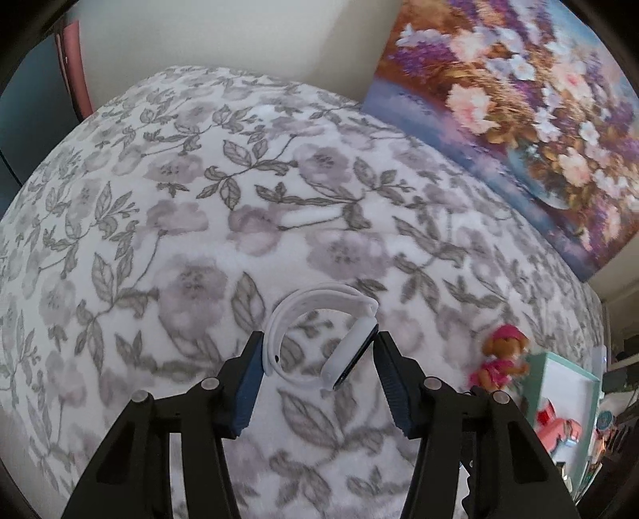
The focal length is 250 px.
Question: Does the floral blanket located at <200, 240> fall at a range of less than 0.3m from the camera?
Answer: Yes.

Question: How far is the white smartwatch located at <320, 339> from where the picture was taken? A rough figure will do.
Answer: 0.18m.

Question: Find the distance between point <312, 298> and the camera. A rough figure will do.
Answer: 0.13m.

Question: So how far away from us is point <292, 228> in this picture? A rough figure will do.
Answer: 0.21m.

